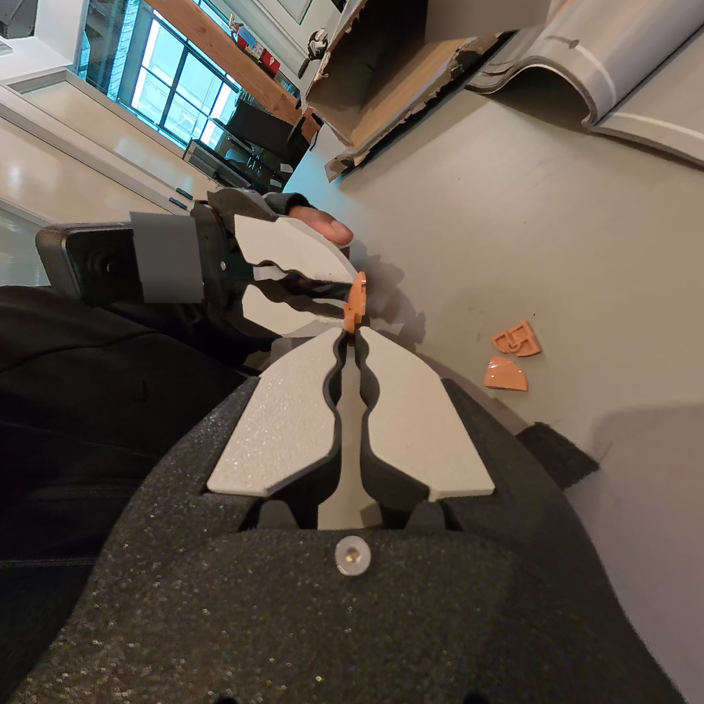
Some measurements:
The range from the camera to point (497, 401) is thirteen centimetres.
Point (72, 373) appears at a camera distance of twenty-four centimetres.
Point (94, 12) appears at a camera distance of three hundred seventeen centimetres.
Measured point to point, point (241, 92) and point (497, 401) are five hundred sixty-five centimetres apart.
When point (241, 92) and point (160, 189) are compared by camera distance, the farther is point (241, 92).
